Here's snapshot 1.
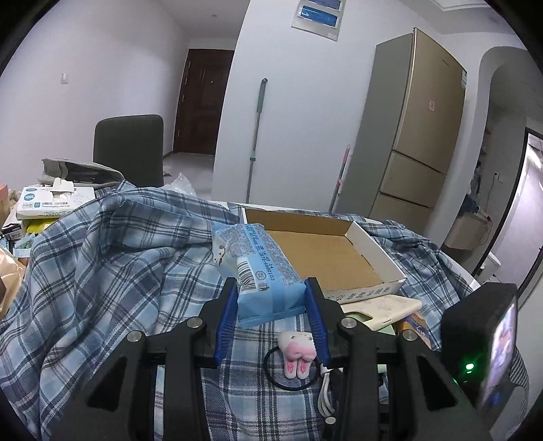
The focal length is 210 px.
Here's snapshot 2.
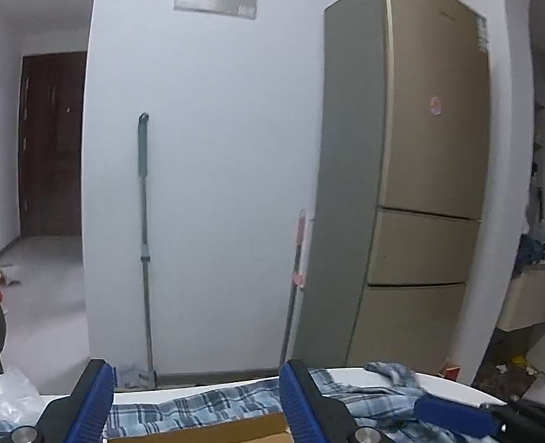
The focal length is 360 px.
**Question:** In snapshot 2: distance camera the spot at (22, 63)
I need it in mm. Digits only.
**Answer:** 2997

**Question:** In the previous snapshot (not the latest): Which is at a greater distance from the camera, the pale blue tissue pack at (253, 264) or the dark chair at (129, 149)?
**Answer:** dark chair

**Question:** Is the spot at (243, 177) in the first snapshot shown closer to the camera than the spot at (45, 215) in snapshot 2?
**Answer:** yes

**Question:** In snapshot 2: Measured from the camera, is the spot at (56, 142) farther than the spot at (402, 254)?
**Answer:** yes

